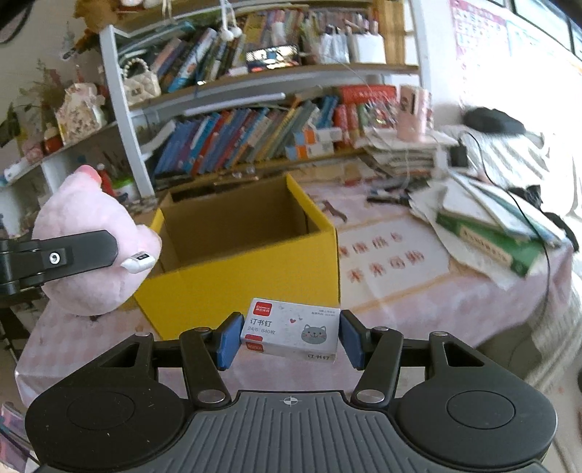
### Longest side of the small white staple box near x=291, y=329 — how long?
4.5 centimeters

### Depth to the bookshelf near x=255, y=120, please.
76.2 centimeters

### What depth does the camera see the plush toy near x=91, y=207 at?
11.0 centimeters

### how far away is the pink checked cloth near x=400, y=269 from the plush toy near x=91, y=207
38.7 centimeters

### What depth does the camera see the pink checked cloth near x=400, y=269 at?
38.7 centimeters

